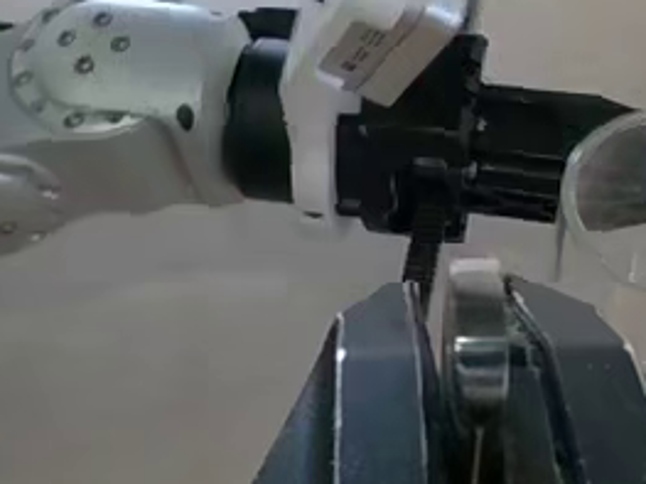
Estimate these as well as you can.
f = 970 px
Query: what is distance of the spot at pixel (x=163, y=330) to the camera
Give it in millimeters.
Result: 322
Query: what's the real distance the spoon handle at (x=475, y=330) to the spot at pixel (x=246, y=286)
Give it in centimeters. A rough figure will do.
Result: 26
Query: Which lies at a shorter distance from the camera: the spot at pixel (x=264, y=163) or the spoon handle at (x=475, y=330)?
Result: spoon handle at (x=475, y=330)
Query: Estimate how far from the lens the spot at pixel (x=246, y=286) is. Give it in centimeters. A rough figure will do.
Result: 34
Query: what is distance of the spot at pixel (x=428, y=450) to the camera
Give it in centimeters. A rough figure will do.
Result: 7
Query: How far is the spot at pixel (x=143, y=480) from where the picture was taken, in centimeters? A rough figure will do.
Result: 28
